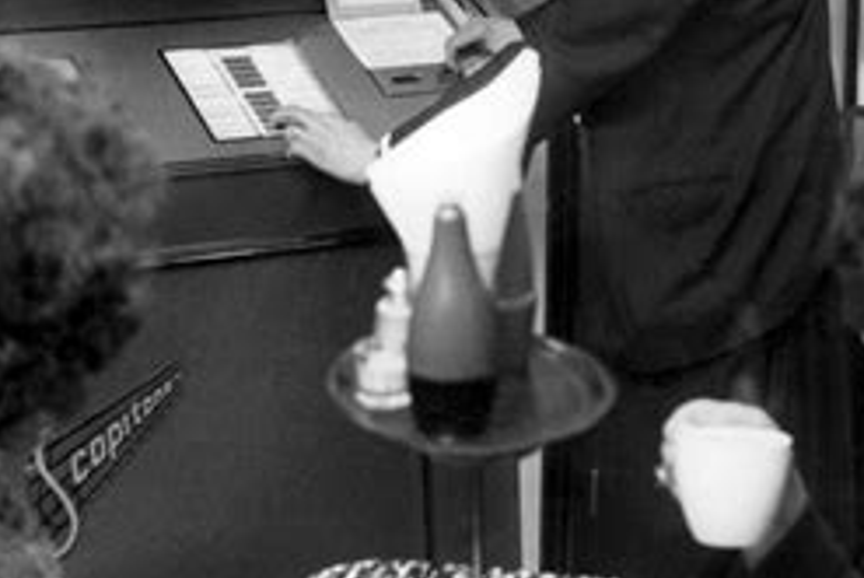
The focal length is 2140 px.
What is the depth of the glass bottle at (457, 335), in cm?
135.9
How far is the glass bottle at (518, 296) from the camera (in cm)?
146.2
